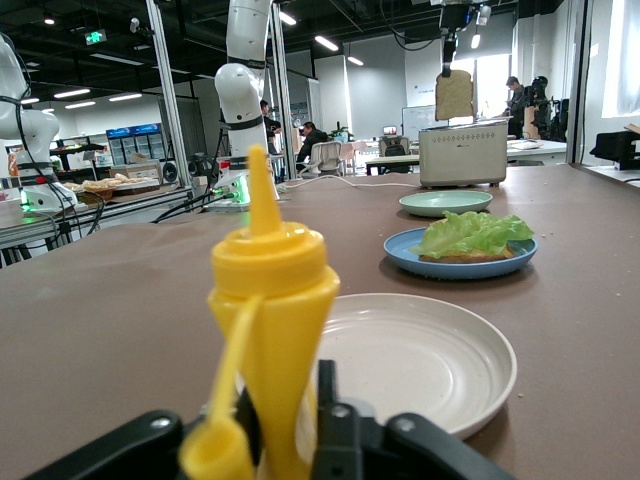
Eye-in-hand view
| move to the yellow bottle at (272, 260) in tool frame | 0.4 cm to the left, 6.1 cm up, 4.9 cm back |
| shift to point the jaws at the lettuce leaf | 22.3 cm to the right, 3.2 cm up |
| the lettuce leaf forward distance from tips along the tool axis | 37.7 cm |
